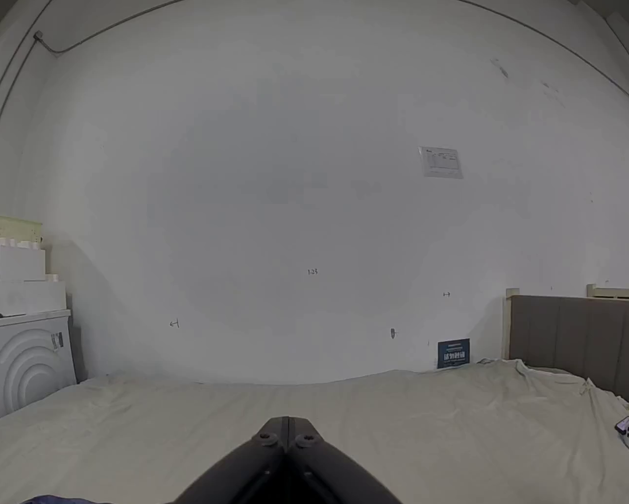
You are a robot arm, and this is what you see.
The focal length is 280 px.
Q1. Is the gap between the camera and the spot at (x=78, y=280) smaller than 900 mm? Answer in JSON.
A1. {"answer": false}

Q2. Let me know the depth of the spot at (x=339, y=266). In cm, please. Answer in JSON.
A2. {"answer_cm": 118.8}

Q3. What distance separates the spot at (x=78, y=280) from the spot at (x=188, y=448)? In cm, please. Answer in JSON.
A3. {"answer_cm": 122.9}

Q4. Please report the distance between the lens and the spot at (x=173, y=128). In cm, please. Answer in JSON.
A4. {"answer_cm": 126.5}

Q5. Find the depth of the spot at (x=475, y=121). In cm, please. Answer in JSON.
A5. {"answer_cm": 131.9}

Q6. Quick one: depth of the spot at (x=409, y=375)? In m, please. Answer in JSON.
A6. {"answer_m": 1.035}

